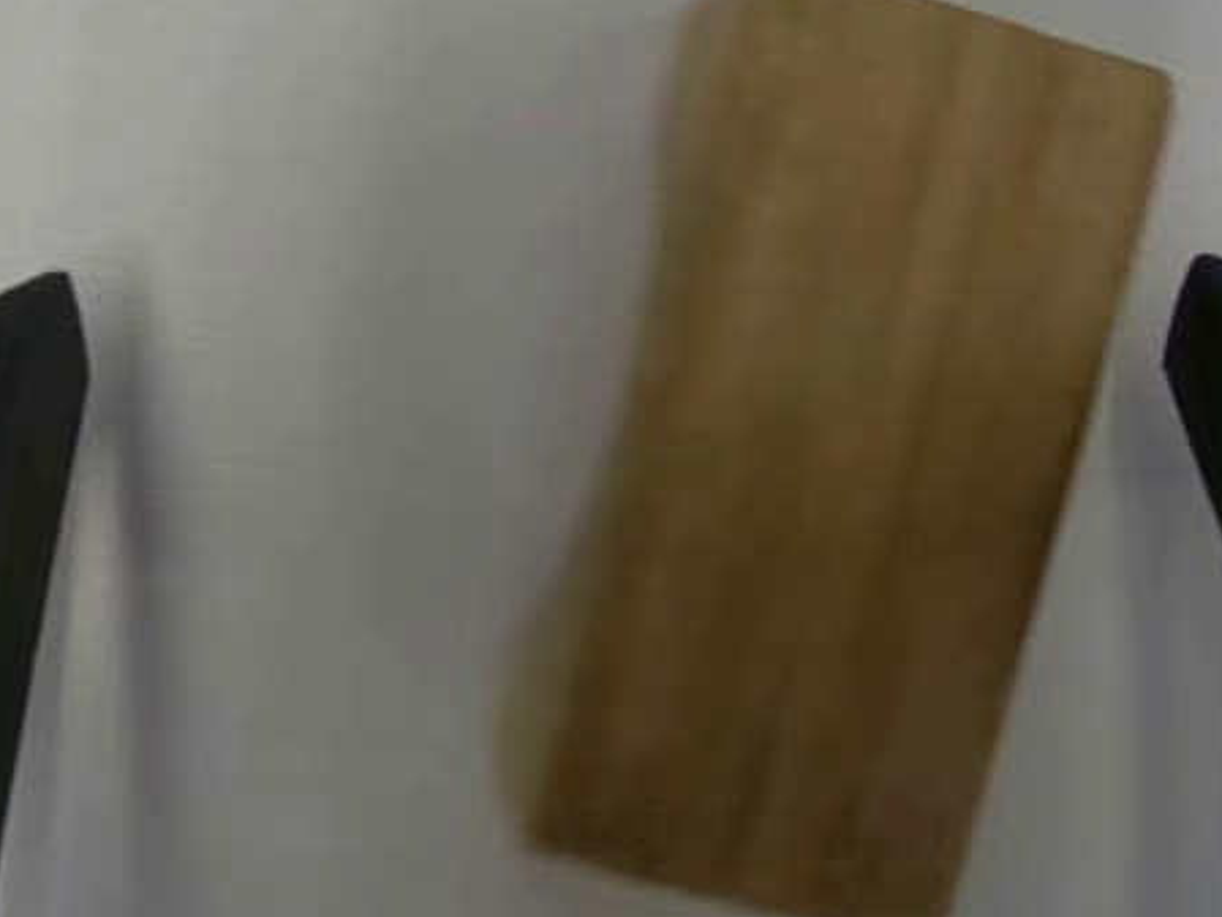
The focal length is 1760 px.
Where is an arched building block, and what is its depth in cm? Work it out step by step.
Position in the image: (847, 450)
Opposite edges: (719, 899), (943, 2)
Span in the image = √((943 − 719)² + (899 − 2)²) = 925 px
Real span ≈ 6.0 cm
Distance from the camera = focal length × real span / span in the image = 1760 × 6.0 / 925 = 11.4 cm
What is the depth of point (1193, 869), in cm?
14.1
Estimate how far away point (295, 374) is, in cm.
13.1
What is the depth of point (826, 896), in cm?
11.6
